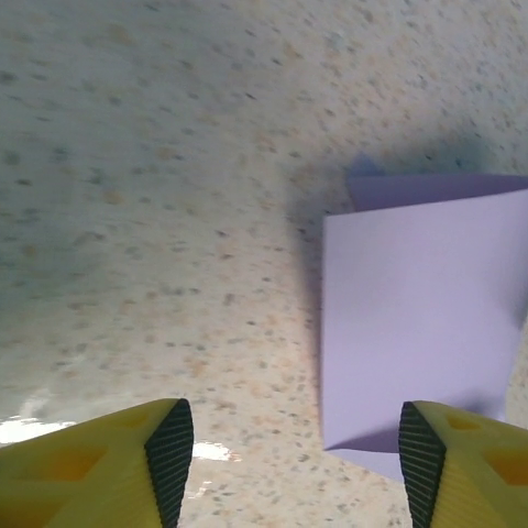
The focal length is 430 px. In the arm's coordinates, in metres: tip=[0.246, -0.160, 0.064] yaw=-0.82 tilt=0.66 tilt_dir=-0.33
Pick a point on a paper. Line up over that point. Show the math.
Paper: at (432, 264)
Spot straight below the gripper: (198, 343)
Offset right in the image ≈ 0.078 m
Offset up in the image ≈ 0.023 m
Image right, in the arm's axes = (cos(yaw), sin(yaw)) = (cos(-0.82), sin(-0.82)) = (0.682, -0.731)
Image up, in the arm's axes = (-sin(yaw), cos(yaw)) = (0.731, 0.682)
Move = offset right · image right + offset up · image up = 0.078 · (0.682, -0.731) + 0.023 · (0.731, 0.682) = (0.070, -0.041) m
Goal = tip + move = (0.246, -0.160) + (0.070, -0.041) = (0.316, -0.201) m
Distance to move = √(0.070² + (-0.041)²) = 0.081 m
Lined up before moving (within 0.02 m)? 0.081 ≥ 0.02, so no
